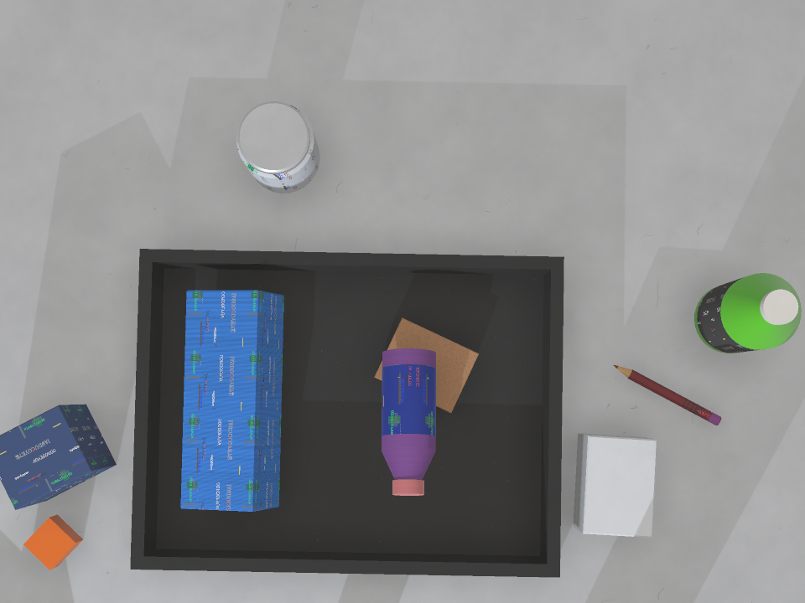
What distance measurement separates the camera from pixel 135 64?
1543 millimetres

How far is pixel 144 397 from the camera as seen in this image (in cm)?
144.8

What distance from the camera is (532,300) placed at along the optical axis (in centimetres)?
152.6

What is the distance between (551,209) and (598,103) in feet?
0.38

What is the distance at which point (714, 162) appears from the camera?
1.54 m

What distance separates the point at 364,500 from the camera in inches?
59.60

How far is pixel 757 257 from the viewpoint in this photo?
60.30 inches

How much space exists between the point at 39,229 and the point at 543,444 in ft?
1.77

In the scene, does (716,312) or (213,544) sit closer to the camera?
(716,312)

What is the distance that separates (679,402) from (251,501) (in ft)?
1.41

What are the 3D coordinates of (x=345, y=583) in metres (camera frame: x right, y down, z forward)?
(-0.056, 0.276, 1.512)

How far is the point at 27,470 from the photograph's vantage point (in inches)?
54.91

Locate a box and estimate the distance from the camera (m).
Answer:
[232,400], 1.441 m

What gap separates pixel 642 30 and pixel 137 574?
73.6 centimetres

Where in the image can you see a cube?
(53, 542)

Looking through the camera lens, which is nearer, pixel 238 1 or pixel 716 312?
pixel 716 312

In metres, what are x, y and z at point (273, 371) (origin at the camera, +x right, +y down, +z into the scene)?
(-0.123, 0.067, 1.479)

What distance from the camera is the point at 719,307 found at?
4.611 ft
